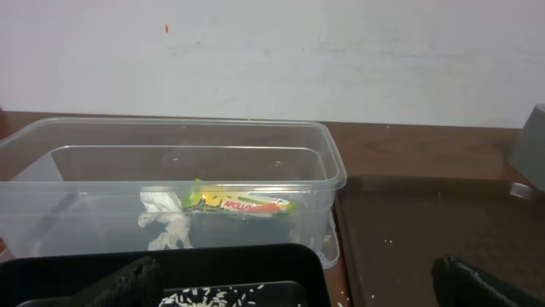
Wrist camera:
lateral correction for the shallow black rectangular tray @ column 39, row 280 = left
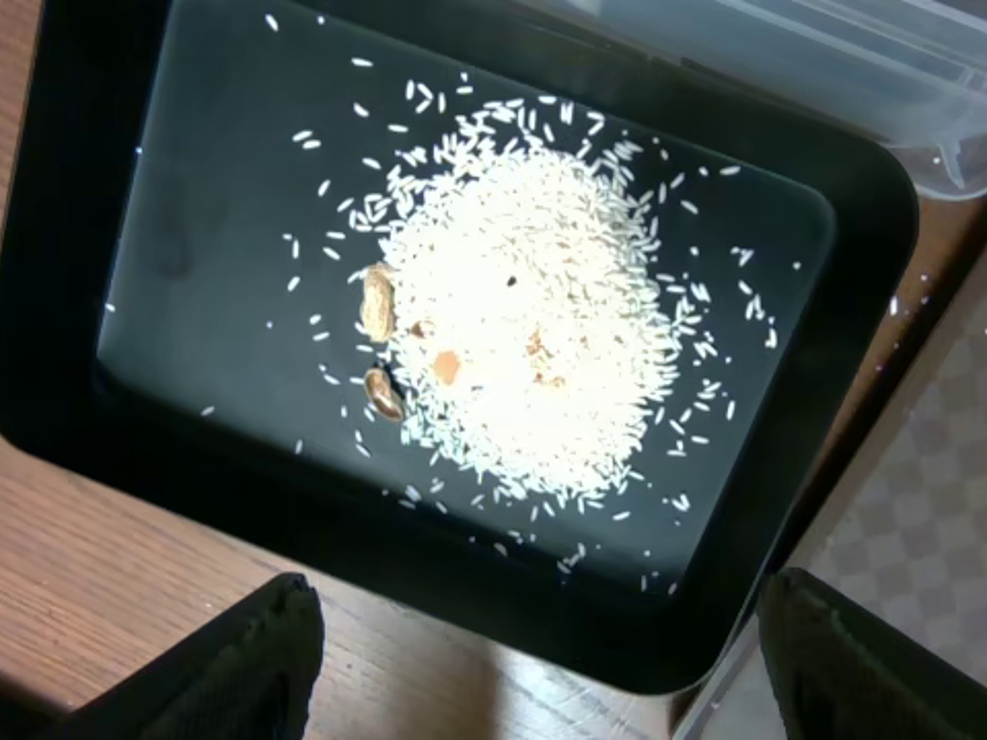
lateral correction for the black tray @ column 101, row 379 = left
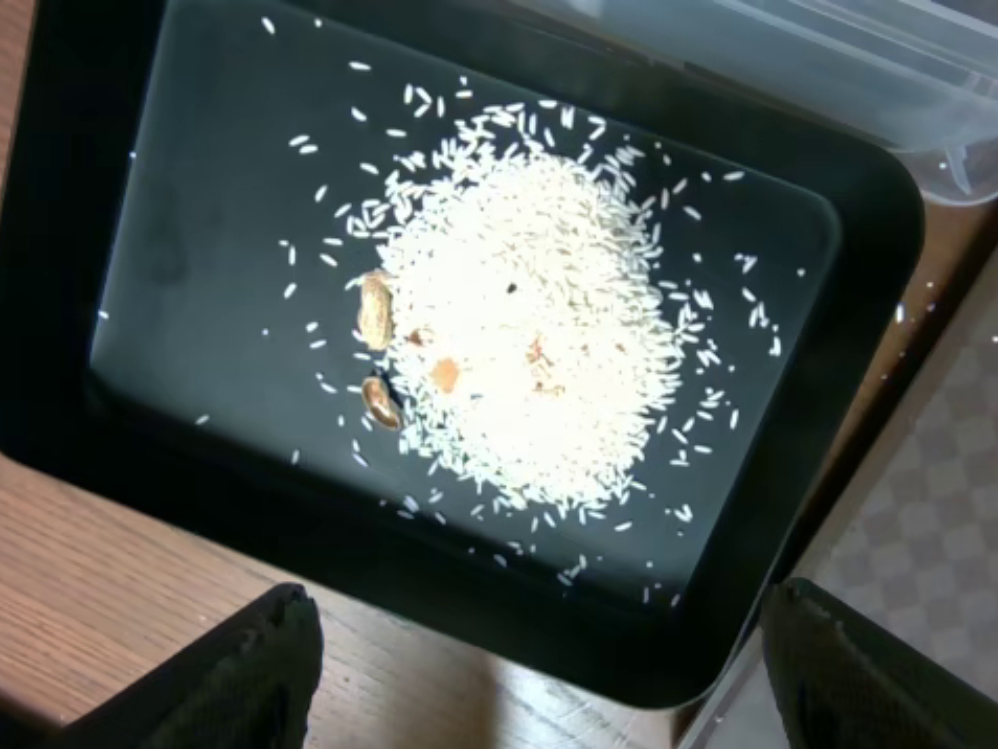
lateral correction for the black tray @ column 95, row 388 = left
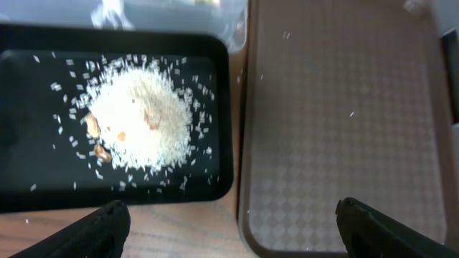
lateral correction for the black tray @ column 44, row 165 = left
